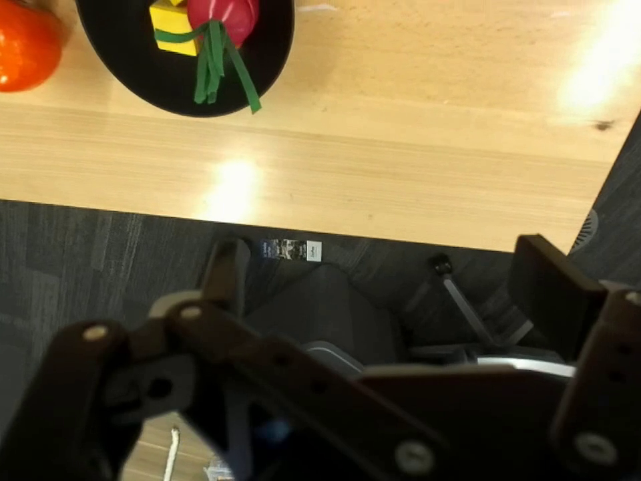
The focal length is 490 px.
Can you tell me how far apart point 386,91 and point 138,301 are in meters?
1.54

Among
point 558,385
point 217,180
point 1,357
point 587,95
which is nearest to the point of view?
point 558,385

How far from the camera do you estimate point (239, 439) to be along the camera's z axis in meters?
0.10

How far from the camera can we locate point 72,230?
1.64 m

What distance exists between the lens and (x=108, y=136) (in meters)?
0.54

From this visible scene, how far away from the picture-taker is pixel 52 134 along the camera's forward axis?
551mm

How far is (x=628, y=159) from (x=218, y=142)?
4.079 ft

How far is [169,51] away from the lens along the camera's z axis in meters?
0.46

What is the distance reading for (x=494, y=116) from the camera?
0.48 m

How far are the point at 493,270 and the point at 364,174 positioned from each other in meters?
1.14

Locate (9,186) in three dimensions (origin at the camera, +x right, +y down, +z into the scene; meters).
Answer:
(-0.384, -0.067, 0.597)

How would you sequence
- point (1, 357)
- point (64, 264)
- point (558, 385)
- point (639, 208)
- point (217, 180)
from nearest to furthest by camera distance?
point (558, 385) < point (217, 180) < point (639, 208) < point (64, 264) < point (1, 357)

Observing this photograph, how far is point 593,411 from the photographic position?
0.07m

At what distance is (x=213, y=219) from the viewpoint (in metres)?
0.59

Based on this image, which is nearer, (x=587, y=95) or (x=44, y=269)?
(x=587, y=95)

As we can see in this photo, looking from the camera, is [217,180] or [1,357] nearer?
[217,180]

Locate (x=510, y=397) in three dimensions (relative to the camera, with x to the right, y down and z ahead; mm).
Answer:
(34, 28, 88)

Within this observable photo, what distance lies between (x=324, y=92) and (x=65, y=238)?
1.47 meters

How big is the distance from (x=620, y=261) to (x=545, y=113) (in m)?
1.25

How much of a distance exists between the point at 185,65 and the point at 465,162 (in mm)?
291

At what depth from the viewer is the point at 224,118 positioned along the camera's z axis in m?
0.51

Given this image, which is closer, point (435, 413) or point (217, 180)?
point (435, 413)

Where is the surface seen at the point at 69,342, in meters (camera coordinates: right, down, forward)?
(-0.050, 0.020, 0.097)
